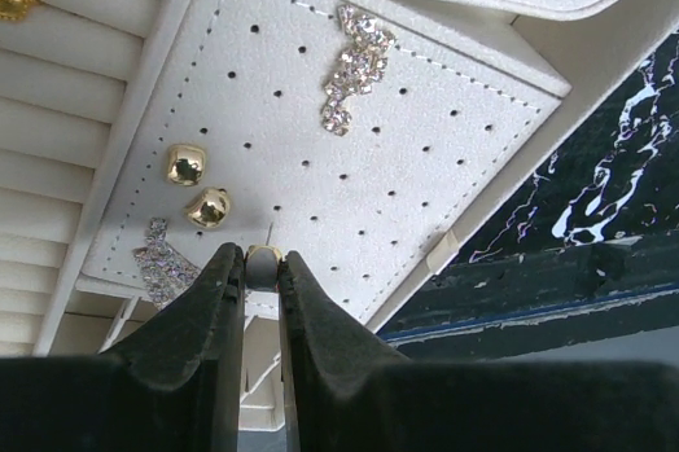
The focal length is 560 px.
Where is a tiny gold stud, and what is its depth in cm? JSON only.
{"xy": [261, 257], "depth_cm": 14.0}
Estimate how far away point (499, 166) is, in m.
0.155
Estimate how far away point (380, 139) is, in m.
0.144
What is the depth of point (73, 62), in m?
0.124
